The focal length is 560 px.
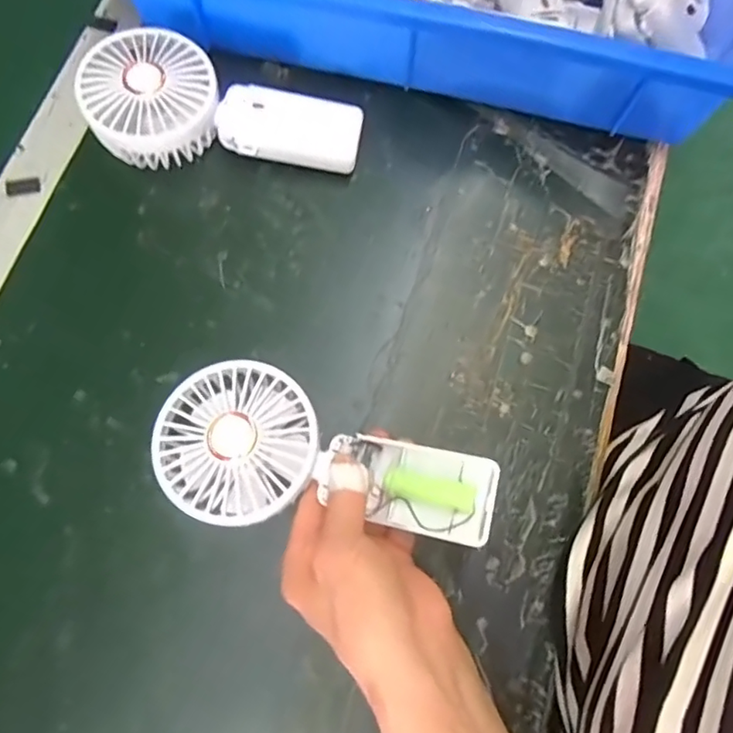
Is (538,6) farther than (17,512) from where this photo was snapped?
Yes

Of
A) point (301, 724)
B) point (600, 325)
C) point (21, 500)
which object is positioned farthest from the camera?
point (600, 325)

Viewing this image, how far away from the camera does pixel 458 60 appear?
0.368 meters

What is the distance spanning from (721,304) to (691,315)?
6.0cm

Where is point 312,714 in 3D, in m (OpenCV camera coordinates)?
(-0.029, 0.186, 0.302)

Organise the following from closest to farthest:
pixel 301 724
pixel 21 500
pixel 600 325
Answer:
pixel 301 724 → pixel 21 500 → pixel 600 325

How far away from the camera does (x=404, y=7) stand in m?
0.340

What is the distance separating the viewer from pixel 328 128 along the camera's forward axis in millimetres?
375

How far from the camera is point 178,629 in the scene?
1.016 feet

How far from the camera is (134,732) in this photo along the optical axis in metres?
0.297

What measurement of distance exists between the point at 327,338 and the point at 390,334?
0.133 ft

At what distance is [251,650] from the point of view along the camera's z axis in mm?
310

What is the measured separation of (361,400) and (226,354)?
0.088m

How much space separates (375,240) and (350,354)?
0.270 ft

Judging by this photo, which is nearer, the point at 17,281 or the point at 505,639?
the point at 505,639

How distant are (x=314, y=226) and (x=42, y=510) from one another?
0.242 m

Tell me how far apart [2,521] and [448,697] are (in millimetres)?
265

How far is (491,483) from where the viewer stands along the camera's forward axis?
0.292m

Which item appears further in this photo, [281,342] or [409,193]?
[409,193]

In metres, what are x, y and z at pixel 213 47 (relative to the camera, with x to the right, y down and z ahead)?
(-0.112, -0.233, 0.412)

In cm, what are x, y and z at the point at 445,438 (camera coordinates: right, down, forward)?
(4.8, 4.4, 34.4)

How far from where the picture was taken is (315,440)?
0.299m

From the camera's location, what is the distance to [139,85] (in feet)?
1.179
